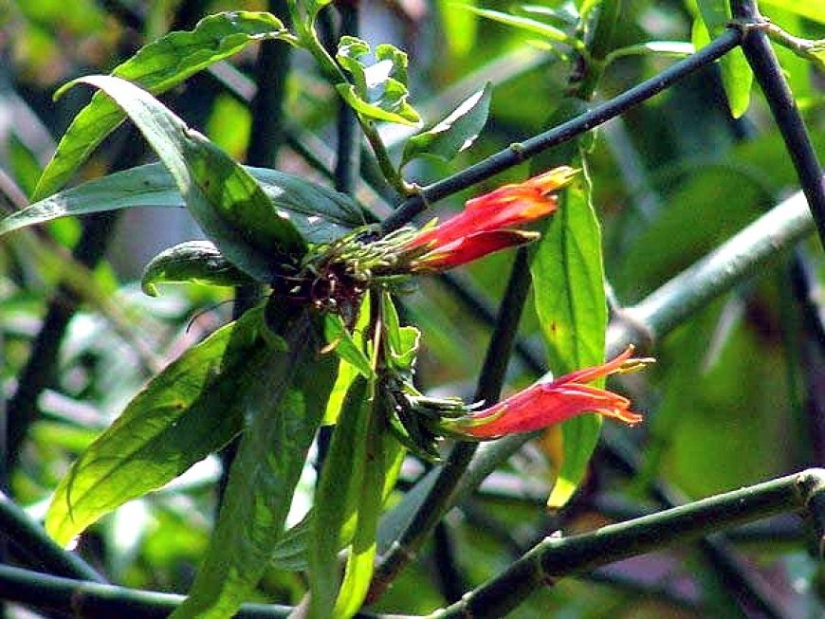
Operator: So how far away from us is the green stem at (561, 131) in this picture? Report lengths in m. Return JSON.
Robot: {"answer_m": 0.385}
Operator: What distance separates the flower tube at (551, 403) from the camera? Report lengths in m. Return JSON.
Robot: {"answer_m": 0.377}
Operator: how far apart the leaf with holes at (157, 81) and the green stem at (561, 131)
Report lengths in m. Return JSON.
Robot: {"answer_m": 0.067}
